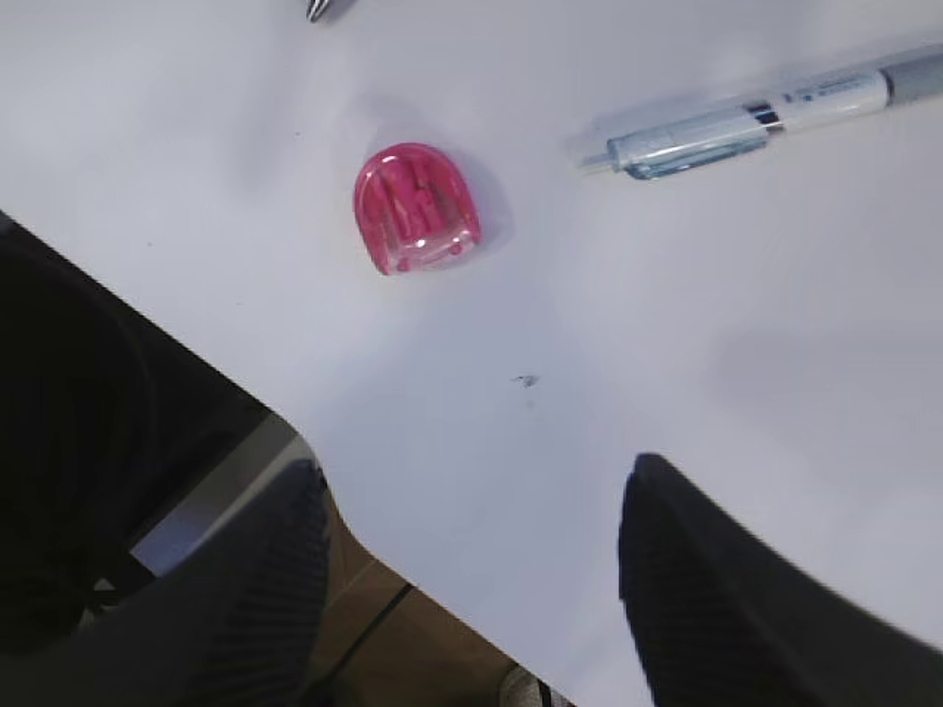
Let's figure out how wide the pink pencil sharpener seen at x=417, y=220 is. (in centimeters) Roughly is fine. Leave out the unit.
4

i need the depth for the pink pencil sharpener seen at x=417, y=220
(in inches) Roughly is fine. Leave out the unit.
9

